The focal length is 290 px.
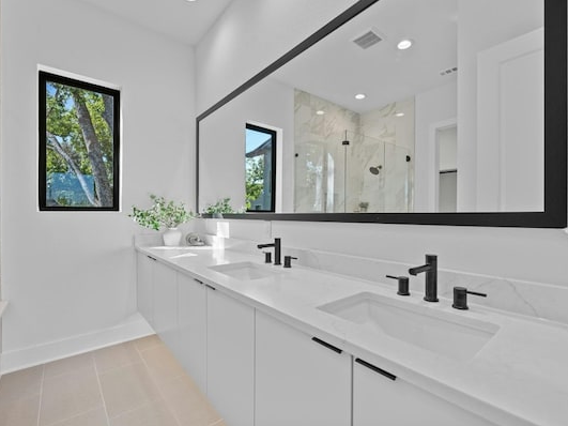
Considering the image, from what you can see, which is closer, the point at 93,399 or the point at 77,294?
the point at 93,399

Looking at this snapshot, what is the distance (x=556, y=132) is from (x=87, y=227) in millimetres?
2883

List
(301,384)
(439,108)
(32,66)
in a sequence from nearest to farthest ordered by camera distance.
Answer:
(301,384), (439,108), (32,66)

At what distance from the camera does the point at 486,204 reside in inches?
35.4

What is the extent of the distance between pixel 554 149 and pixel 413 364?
2.32 feet

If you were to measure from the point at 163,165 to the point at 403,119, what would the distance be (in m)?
2.28

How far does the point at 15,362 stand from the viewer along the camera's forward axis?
7.09ft

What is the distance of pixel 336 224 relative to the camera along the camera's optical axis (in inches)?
57.1

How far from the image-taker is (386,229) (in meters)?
1.21

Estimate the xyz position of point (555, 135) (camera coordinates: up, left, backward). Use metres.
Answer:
(0.21, -0.74, -0.75)

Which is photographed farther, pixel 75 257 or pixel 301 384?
pixel 75 257

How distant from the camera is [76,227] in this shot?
7.84 feet

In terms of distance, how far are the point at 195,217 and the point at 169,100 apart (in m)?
1.14

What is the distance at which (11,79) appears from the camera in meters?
2.12

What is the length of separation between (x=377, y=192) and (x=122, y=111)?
233cm

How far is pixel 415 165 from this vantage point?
1.09 meters

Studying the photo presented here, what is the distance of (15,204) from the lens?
2.15m

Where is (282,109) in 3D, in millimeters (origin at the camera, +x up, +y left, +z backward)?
(635, 1, -1782)

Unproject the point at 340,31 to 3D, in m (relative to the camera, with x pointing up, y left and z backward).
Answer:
(0.87, -0.28, -1.37)

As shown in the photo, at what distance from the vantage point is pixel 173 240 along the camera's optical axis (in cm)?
260

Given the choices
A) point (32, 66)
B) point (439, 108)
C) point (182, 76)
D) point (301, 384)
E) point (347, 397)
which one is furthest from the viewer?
point (182, 76)

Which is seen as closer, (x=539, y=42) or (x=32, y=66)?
(x=539, y=42)

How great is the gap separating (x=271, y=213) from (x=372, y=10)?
1.21 metres
